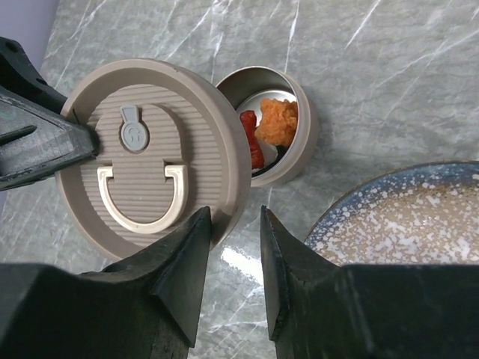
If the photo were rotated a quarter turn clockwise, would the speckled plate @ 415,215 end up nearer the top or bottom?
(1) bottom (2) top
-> 1
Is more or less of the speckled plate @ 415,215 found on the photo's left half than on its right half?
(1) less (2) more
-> 1
